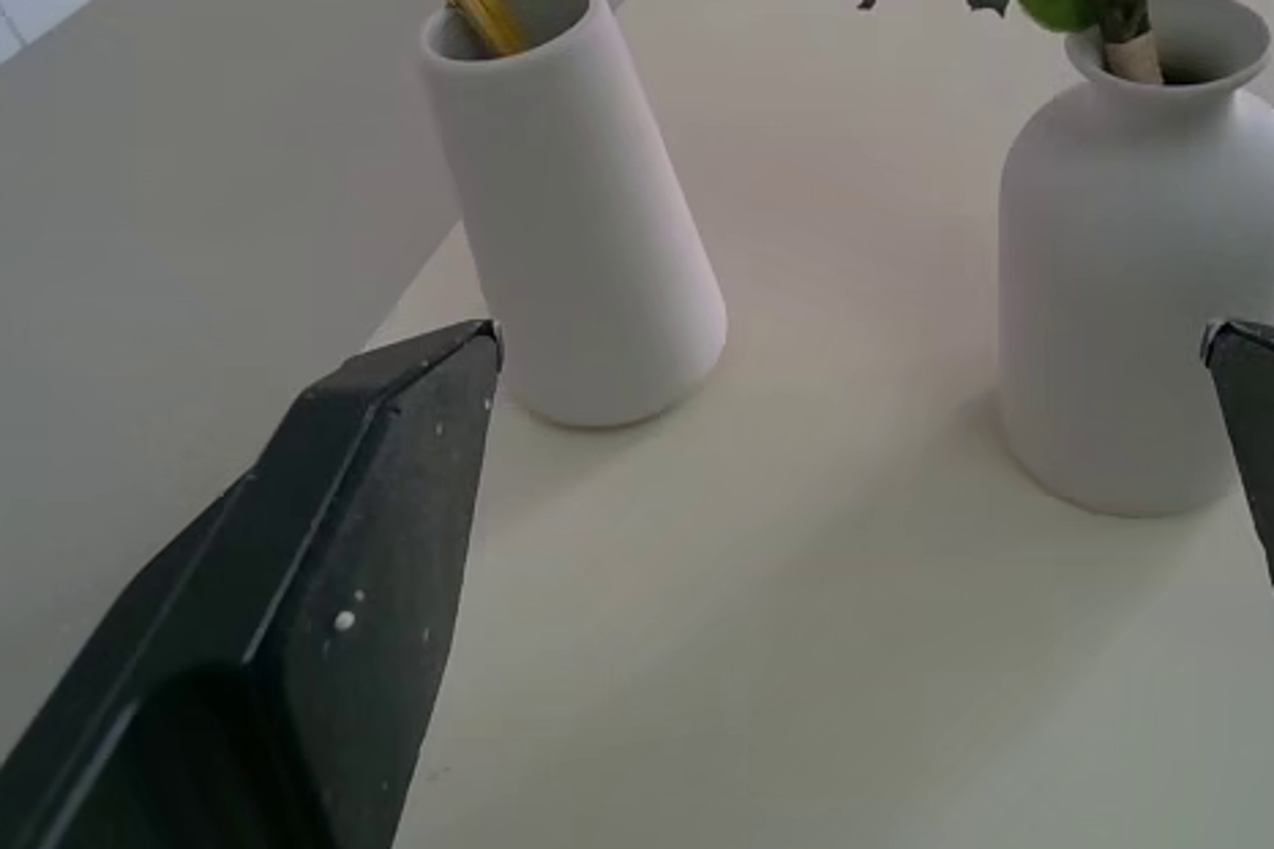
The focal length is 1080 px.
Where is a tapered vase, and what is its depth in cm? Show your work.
Pixel: (571, 206)
Opposite edges: (464, 231), (674, 172)
Span in the image = √((674 - 464)² + (231 - 172)²) = 218 px
Actual span ≈ 7.0 cm
Depth = focal length × actual span / span in the image = 1080 × 7.0 / 218 = 34.7 cm
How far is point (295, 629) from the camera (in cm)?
6.1
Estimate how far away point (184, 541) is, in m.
0.065
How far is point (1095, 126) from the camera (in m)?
0.250
